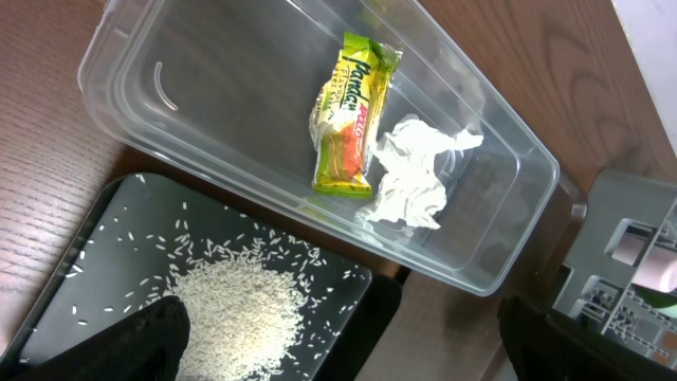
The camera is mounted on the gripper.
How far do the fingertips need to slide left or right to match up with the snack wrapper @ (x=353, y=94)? right by 0.9 centimetres
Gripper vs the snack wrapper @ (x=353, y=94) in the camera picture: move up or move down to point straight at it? up
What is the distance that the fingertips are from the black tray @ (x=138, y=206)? roughly 20.1 centimetres
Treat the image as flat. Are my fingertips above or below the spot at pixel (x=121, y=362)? above
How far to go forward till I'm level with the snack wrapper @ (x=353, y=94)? roughly 18.0 centimetres
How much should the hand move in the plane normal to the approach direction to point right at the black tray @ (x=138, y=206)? left by 14.1 centimetres and down by 4.2 centimetres
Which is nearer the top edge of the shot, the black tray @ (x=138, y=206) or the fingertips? the black tray @ (x=138, y=206)
